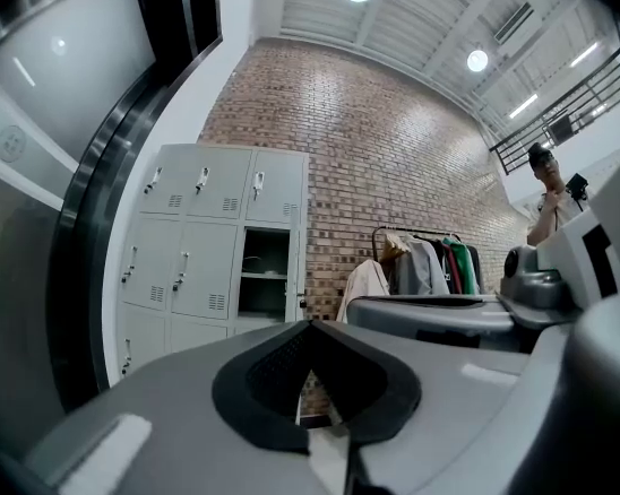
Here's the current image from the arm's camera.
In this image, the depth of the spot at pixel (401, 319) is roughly 0.08 meters.
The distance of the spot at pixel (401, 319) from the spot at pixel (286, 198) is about 0.81 meters.
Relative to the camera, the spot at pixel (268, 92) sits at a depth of 1.50 meters.
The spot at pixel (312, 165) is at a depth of 1.38 meters.
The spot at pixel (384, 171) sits 1.55 meters from the camera.
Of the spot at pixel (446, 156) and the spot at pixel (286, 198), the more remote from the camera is the spot at pixel (446, 156).
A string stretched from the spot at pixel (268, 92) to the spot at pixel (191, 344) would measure 2.38 meters.
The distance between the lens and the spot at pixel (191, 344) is 0.59 meters.
